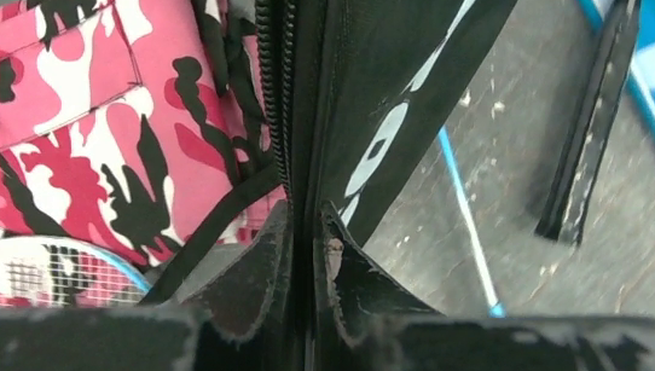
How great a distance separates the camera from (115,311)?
3.5cm

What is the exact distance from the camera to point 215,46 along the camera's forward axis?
400mm

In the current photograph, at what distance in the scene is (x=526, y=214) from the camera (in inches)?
15.87

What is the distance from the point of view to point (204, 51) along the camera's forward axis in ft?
1.317

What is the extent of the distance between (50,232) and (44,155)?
0.066 meters

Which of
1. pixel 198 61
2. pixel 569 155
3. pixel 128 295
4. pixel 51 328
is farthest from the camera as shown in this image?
pixel 128 295

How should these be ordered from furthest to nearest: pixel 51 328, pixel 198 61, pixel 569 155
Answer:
pixel 198 61 > pixel 569 155 > pixel 51 328

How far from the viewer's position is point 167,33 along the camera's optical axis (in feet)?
1.268

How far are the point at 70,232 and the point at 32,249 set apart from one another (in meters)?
0.042

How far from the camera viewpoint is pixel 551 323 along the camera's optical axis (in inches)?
1.36

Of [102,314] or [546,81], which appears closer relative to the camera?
[102,314]

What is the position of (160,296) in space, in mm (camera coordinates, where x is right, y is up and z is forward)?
(-138, -91, 433)

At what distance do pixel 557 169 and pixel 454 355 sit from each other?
0.375 meters

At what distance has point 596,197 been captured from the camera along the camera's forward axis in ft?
1.293

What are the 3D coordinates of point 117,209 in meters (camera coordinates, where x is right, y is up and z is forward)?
(-0.172, -0.019, 0.426)

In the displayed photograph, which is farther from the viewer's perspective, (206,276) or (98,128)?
(206,276)

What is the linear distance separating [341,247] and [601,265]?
0.357m

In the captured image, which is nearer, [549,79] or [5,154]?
[549,79]

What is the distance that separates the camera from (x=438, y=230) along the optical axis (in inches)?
16.34

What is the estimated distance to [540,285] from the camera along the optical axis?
1.332ft

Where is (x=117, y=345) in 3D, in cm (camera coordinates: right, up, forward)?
(-1.3, -1.0, 3.3)

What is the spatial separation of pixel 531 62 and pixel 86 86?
1.143 ft

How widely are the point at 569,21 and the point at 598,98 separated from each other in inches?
2.94
